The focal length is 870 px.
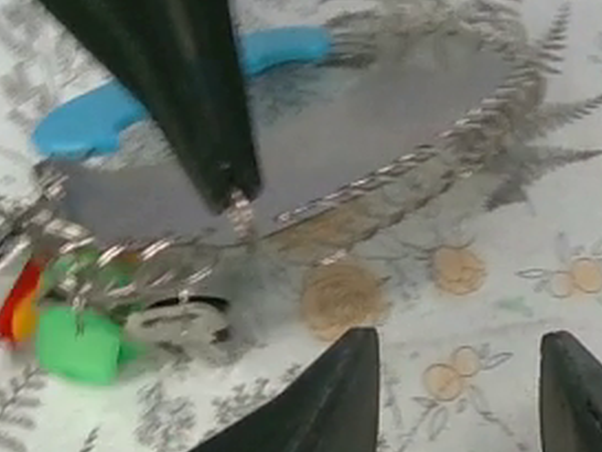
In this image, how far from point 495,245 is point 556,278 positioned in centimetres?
2.4

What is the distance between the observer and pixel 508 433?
0.843 feet

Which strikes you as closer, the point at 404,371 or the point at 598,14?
the point at 404,371

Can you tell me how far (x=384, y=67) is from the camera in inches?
12.50

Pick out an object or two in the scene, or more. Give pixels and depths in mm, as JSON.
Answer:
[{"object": "green-capped key", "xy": [80, 347], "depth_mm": 260}, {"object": "strap", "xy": [102, 117], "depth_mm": 260}]

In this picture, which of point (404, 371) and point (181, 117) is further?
point (404, 371)

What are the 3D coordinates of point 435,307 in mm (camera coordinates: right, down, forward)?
(44, 27, 278)

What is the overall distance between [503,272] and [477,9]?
0.111 meters

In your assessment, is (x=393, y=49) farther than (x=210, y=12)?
Yes

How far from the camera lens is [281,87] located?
1.045 feet

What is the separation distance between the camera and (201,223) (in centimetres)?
20.8

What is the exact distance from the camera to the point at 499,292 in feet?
0.912

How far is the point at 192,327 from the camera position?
0.246m

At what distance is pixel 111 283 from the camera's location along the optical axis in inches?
8.65

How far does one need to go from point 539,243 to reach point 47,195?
152 mm

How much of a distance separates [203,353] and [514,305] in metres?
0.100

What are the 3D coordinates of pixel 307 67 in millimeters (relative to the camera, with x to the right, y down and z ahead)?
(3, -57, 320)

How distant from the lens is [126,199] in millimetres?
223
